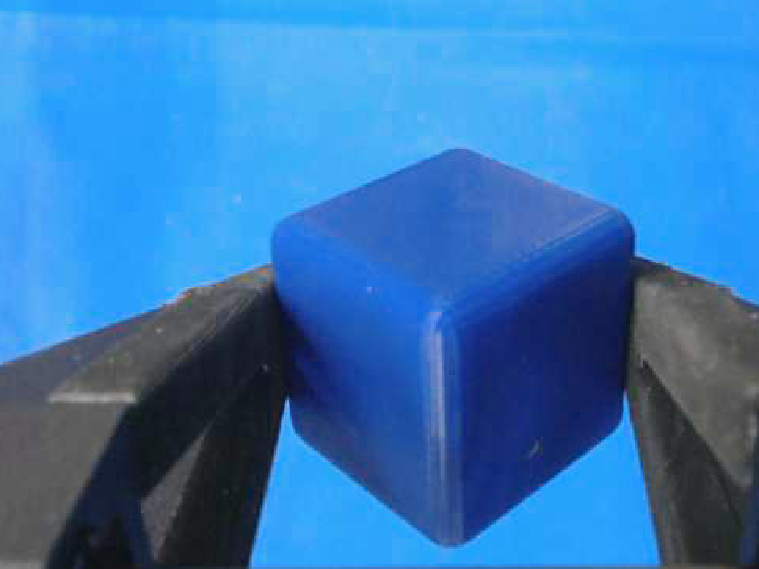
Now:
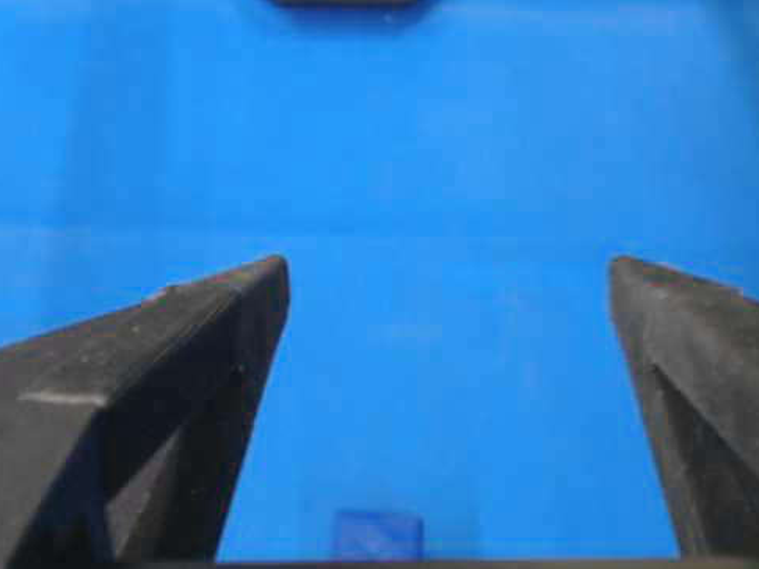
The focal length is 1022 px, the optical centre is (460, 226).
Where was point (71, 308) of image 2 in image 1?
[66, 109]
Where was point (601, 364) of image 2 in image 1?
[657, 178]
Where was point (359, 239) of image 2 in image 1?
[388, 27]
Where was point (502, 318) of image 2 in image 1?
[549, 124]
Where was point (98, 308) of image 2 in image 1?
[97, 109]
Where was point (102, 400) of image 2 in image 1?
on the gripper
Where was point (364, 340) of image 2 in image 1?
[397, 149]
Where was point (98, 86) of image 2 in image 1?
out of view
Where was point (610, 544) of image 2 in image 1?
hidden
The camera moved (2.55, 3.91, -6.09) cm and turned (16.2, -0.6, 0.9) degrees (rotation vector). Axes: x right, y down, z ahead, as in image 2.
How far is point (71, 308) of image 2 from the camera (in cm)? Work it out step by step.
Match in image 1: (66, 109)
Lens distortion: small
Without the rotation = (66, 109) rotated by (-16.2, 0.6, -0.9) degrees = (75, 406)
Shift in y = 406 - 308 = 98 px
Pixels from centre = 406 - 226 = 180 px
Depth = (focal length · move down - pixels from centre · move ahead) / shift = (1022 · 3.91 - 180 · (-6.09)) / 98 = (3996.02 - (-1096.2)) / 98 = 5092.22 / 98 = 52.0 cm
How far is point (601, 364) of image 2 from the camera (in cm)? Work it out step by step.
Match in image 1: (657, 178)
Lens distortion: small
Without the rotation = (657, 178) rotated by (-16.2, 0.6, -0.9) degrees = (675, 468)
Shift in y = 468 - 364 = 104 px
Pixels from centre = 468 - 226 = 242 px
Depth = (focal length · move down - pixels from centre · move ahead) / shift = (1022 · 3.91 - 242 · (-6.09)) / 104 = (3996.02 - (-1473.78)) / 104 = 5469.8 / 104 = 52.6 cm
